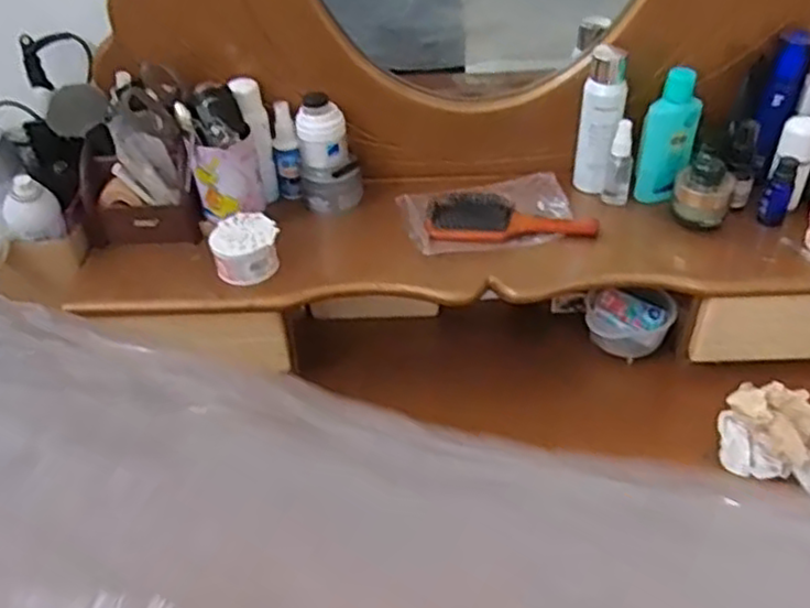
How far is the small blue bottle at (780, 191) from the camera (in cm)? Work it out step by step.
Endpoints: (787, 156), (768, 226)
Actual span ≈ 8.1 cm
Span in the image = √((787 − 768)² + (226 − 156)²) = 73 px
Focal length ≈ 740 px
Depth = focal length × actual span ÷ span in the image = 740 × 8.1 ÷ 73 = 82.1 cm
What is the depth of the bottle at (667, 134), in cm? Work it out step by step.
Endpoints: (685, 66), (650, 203)
Actual span ≈ 16.1 cm
Span in the image = √((685 − 650)² + (203 − 66)²) = 141 px
Depth = focal length × actual span ÷ span in the image = 740 × 16.1 ÷ 141 = 84.5 cm
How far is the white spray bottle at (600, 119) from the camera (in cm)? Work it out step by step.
Endpoints: (612, 46), (587, 193)
Actual span ≈ 17.3 cm
Span in the image = √((612 − 587)² + (193 − 46)²) = 149 px
Depth = focal length × actual span ÷ span in the image = 740 × 17.3 ÷ 149 = 85.9 cm
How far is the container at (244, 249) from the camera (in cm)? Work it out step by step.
Endpoints: (244, 212), (244, 286)
Actual span ≈ 7.9 cm
Span in the image = 286 − 212 = 74 px
Depth = focal length × actual span ÷ span in the image = 740 × 7.9 ÷ 74 = 79.0 cm
